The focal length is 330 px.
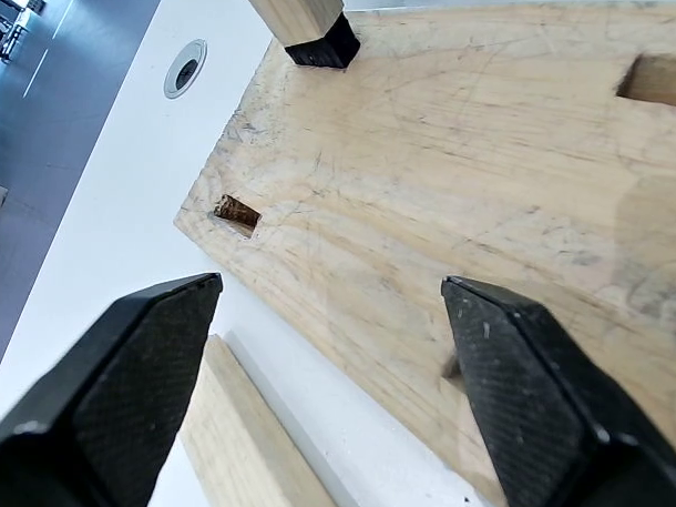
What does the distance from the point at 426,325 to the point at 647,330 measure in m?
0.053

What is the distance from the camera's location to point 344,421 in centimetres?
13.5

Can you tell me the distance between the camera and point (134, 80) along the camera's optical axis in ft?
1.304

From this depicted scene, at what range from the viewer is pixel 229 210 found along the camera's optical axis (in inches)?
7.19

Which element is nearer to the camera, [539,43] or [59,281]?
[539,43]

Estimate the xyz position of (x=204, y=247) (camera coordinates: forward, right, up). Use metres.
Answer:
(0.182, -0.072, 0.003)

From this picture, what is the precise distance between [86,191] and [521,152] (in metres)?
0.438

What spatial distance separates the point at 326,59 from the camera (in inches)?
6.48

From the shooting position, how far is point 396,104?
13.8cm

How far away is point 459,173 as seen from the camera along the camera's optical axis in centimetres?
11.4

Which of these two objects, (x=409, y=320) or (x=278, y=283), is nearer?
(x=409, y=320)

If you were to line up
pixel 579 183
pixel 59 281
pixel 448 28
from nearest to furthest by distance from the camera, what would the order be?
pixel 579 183
pixel 448 28
pixel 59 281

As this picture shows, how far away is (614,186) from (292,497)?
0.463 feet

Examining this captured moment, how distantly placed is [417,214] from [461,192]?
0.052 feet

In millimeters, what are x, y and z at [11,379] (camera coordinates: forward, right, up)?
(348, -347, -134)

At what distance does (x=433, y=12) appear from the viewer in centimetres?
14.1

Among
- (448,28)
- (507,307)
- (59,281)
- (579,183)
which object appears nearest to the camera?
(507,307)

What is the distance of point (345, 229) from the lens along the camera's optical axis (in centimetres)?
13.4

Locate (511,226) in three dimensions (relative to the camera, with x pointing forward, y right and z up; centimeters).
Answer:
(10.0, 5.2, 0.8)

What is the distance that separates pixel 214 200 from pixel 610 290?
17.9 cm

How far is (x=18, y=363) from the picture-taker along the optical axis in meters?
0.350

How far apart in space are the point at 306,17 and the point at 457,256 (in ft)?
0.393

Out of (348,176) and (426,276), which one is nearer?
(426,276)
